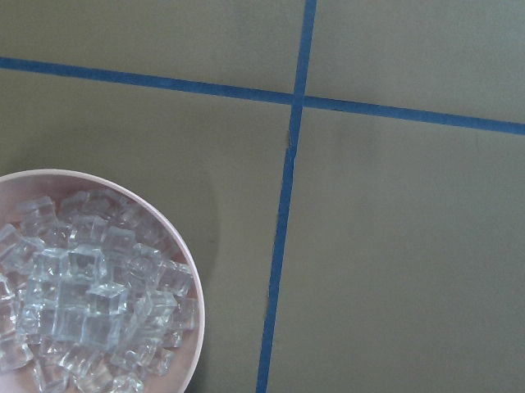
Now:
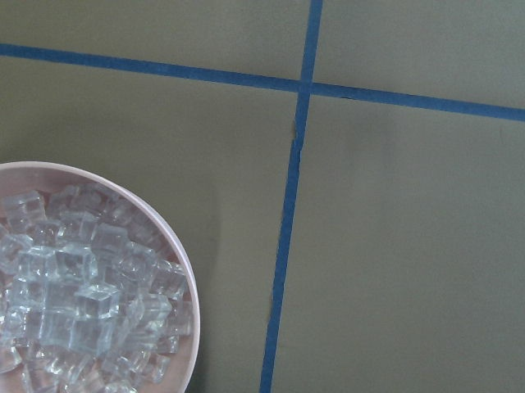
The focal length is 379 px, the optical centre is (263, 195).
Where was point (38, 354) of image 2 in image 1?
[50, 350]
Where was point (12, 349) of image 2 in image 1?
[24, 346]
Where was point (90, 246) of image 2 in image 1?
[101, 248]
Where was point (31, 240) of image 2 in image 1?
[43, 242]
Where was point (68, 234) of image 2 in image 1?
[79, 236]
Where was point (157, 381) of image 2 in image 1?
[163, 373]
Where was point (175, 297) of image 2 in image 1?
[180, 294]
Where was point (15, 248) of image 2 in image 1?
[30, 250]
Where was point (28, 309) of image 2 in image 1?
[41, 306]
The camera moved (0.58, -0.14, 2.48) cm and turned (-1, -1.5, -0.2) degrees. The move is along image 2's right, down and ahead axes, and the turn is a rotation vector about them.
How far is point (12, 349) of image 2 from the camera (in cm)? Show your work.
In image 1: (24, 346)
Lens distortion: small
Corrected for the turn = (24, 346) rotated by (1, 1.5, 0.2) degrees = (39, 335)
Shift in x = 39 - 12 = 27 px
Pixels from centre = 39 - 263 = -224 px
Depth = (focal length * move right - pixels from centre * move ahead) / shift = (379 * 0.58 - (-224) * 2.48) / 27 = (219.82 - (-555.52)) / 27 = 775.34 / 27 = 28.7 cm
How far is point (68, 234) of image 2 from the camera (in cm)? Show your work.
In image 1: (79, 236)
Lens distortion: small
Corrected for the turn = (79, 236) rotated by (1, 1.5, 0.2) degrees = (91, 228)
Shift in x = 91 - 68 = 23 px
Pixels from centre = 91 - 263 = -172 px
Depth = (focal length * move right - pixels from centre * move ahead) / shift = (379 * 0.58 - (-172) * 2.48) / 23 = (219.82 - (-426.56)) / 23 = 646.38 / 23 = 28.1 cm
